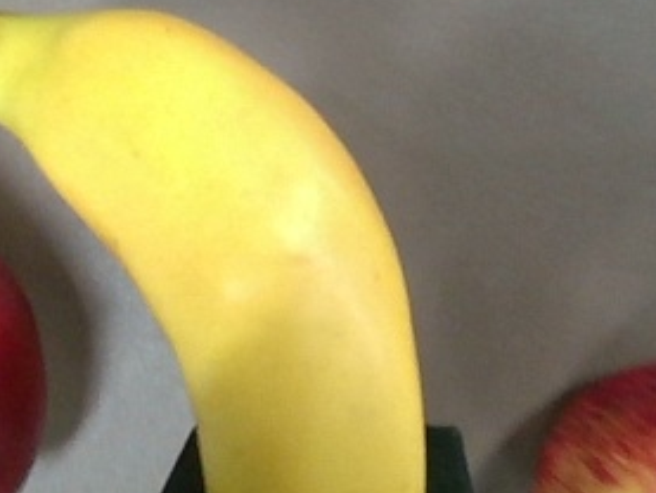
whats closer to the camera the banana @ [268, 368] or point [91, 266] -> the banana @ [268, 368]
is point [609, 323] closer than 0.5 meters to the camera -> yep
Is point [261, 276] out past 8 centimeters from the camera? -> yep
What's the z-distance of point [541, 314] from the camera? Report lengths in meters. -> about 0.246 meters
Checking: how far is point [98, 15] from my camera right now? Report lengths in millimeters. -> about 146 millimeters
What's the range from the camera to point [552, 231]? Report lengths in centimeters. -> about 24.2 centimeters
